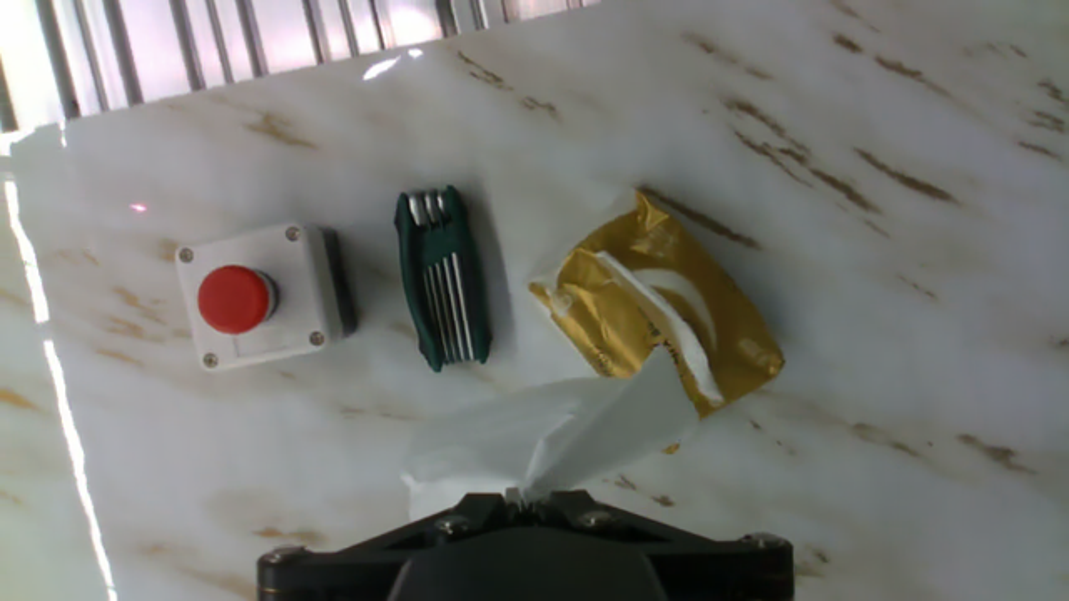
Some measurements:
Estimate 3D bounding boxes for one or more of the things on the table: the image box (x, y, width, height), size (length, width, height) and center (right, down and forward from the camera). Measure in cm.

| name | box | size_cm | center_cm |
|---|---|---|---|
| gold tissue packet | [529, 190, 254, 227] | [12.7, 9.1, 6.5] | [7.2, 1.1, 44.3] |
| green hex key set | [394, 185, 97, 187] | [10.6, 4.6, 2.3] | [-5.5, -1.4, 46.2] |

